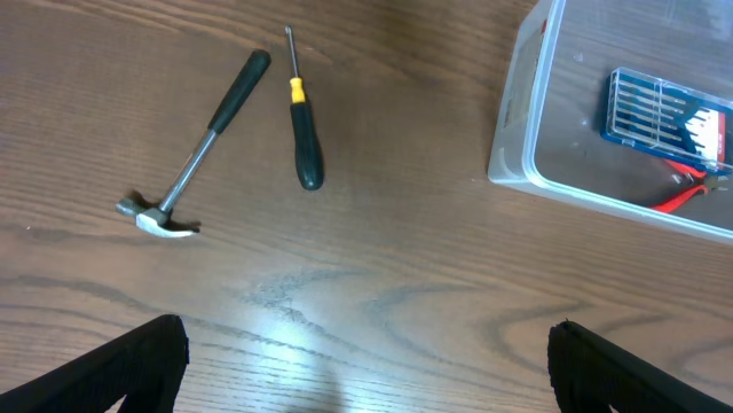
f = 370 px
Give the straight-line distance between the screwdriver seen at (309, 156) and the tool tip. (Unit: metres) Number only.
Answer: 0.246
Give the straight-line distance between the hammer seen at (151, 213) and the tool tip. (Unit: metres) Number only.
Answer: 0.284
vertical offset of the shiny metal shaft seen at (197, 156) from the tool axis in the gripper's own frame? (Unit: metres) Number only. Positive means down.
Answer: 0.031
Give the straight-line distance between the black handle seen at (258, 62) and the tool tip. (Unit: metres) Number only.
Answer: 0.298
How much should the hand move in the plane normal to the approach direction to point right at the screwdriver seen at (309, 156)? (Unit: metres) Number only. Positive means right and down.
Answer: -0.051, 0.031
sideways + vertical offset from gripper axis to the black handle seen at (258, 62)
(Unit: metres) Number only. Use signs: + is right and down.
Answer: -0.098, -0.043
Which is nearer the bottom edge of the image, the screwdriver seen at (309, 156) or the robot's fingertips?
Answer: the robot's fingertips
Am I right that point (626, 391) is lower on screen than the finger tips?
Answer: yes
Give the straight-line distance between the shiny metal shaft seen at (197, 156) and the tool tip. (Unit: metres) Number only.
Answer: 0.285
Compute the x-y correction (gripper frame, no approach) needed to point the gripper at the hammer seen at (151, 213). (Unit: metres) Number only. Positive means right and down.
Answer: -0.183, 0.070
